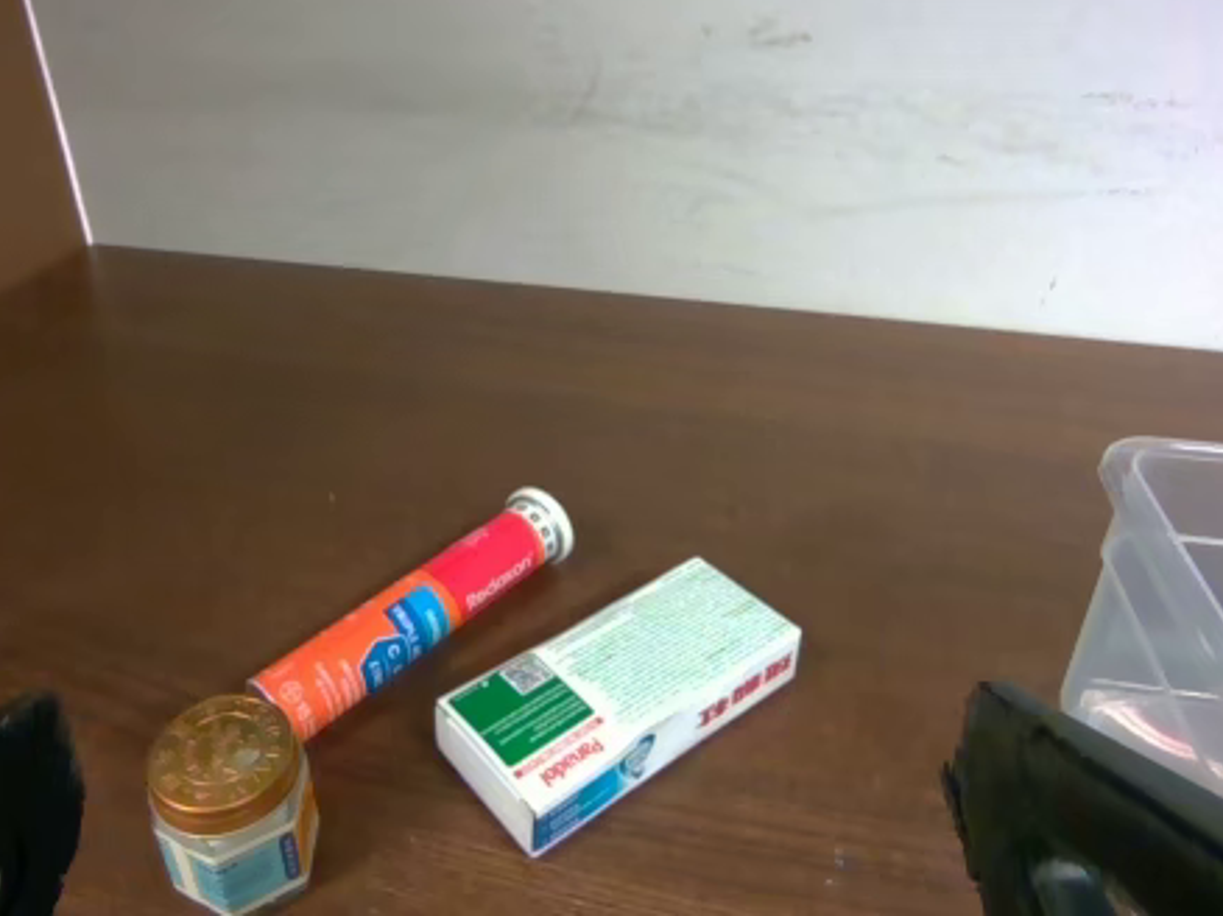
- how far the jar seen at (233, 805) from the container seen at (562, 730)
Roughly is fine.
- 10 cm
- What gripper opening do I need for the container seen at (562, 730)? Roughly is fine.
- 5 cm
